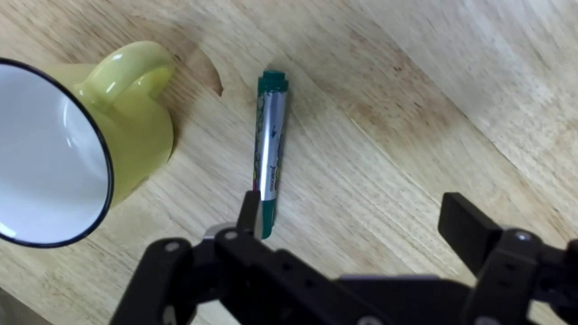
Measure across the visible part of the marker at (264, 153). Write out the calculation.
Physical size ~ 1.9 cm
Endpoints: (254, 153), (282, 155)
Size in pixels = sqrt((282 - 254)**2 + (155 - 153)**2) = 28 px
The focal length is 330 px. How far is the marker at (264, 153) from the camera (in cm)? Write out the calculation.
Distance = focal length * physical size / size in pixels = 330 * 1.9 / 28 = 22.4 cm
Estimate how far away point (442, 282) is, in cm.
9.5
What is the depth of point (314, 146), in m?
0.233
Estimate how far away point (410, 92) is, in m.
0.215
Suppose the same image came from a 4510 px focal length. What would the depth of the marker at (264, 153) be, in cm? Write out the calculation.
Distance = focal length * physical size / size in pixels = 4510 * 1.9 / 28 = 306.0 cm
